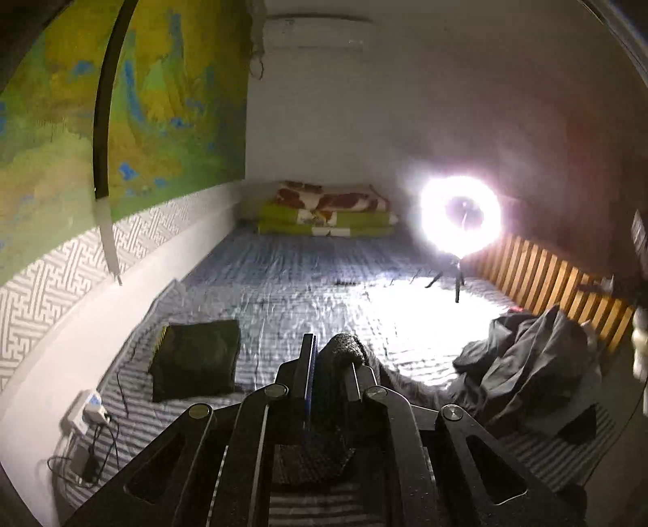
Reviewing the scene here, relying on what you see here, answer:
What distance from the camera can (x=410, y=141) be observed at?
4.745 ft

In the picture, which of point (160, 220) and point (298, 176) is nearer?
point (160, 220)

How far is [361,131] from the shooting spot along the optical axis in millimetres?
1444

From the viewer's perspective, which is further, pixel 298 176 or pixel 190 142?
pixel 298 176

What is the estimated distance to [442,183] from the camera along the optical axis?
706 mm

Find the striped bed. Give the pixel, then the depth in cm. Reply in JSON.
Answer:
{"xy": [324, 283], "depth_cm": 95.6}

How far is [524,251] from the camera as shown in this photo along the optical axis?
0.750 meters

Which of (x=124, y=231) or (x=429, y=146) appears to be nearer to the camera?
(x=124, y=231)

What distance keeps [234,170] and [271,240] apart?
0.518 meters

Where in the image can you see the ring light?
(461, 216)

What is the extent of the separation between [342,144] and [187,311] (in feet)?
4.467

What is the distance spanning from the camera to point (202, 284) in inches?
37.19

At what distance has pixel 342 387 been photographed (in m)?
0.088

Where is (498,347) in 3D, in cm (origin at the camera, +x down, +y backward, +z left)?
(18.2, -49.6, -43.7)

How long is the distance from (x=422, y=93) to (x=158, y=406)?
2.054m

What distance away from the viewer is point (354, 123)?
142.1 centimetres

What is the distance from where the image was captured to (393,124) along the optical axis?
4.613 feet

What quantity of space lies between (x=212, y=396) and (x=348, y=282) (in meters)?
0.644

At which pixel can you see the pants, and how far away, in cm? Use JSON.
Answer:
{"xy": [342, 352], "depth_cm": 10.6}

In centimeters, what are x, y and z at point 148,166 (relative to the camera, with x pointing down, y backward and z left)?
(-34.0, -58.1, 54.8)
